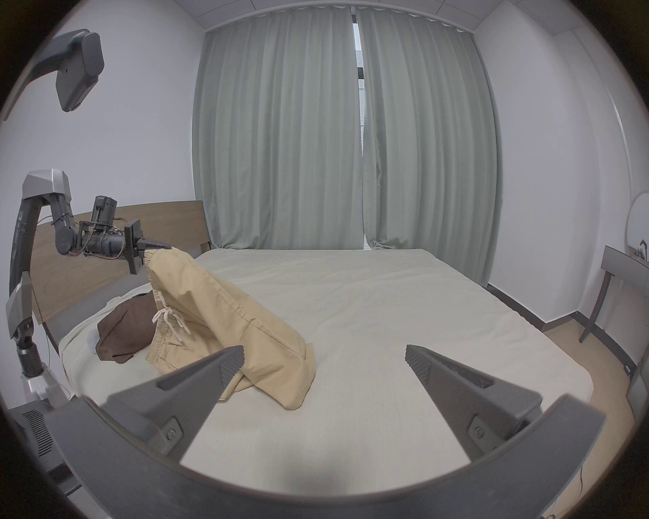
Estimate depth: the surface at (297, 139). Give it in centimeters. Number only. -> 121
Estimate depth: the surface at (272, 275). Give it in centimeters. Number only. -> 93
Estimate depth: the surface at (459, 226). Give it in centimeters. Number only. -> 129
